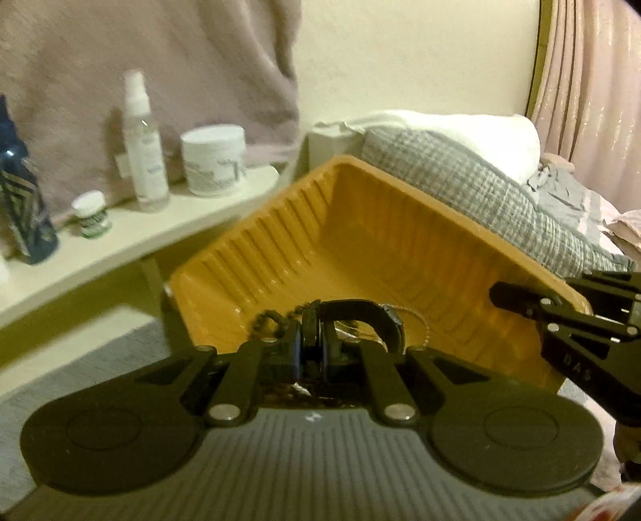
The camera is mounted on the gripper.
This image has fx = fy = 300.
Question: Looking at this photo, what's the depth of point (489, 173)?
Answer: 296mm

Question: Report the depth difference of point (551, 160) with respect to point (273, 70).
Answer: 978mm

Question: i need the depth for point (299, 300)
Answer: 273mm

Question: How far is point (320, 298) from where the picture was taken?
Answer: 267mm

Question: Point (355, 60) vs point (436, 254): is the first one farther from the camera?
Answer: yes

